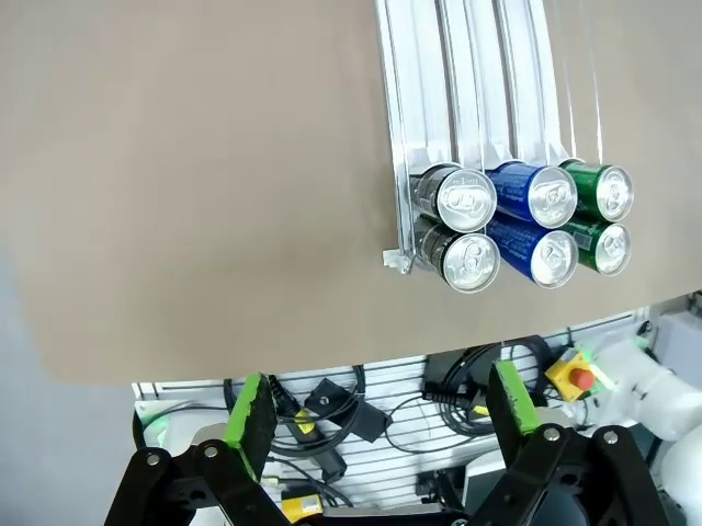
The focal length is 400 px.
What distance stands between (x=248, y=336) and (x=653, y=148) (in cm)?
62.4

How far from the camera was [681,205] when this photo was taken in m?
0.482

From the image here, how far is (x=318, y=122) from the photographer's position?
0.394 m

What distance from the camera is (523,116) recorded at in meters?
0.411

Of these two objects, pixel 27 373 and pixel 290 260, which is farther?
pixel 27 373

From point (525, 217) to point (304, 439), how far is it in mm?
517

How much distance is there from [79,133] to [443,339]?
1.647 feet

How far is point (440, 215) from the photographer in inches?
12.10

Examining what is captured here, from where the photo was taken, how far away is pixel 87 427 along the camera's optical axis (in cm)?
151.3

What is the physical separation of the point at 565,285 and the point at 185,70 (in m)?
0.534

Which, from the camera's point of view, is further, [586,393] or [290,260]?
[586,393]

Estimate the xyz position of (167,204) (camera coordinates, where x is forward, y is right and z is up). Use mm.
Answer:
(398, -198, 69)

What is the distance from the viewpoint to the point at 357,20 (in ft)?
1.203

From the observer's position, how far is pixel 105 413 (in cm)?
150.3

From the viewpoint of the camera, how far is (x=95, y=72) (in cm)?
34.5

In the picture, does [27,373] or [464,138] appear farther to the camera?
[27,373]

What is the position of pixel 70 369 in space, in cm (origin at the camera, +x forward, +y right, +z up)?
(43.5, -38.0, -13.8)

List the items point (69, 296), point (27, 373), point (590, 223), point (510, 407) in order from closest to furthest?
point (510, 407) → point (590, 223) → point (69, 296) → point (27, 373)

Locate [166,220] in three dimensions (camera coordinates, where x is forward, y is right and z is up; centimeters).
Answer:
(40.2, -20.1, 5.2)

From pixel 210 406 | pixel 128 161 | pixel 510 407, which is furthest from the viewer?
pixel 210 406

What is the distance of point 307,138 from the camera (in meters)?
0.398

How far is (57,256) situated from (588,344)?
2.953 feet

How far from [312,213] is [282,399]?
13.55 inches
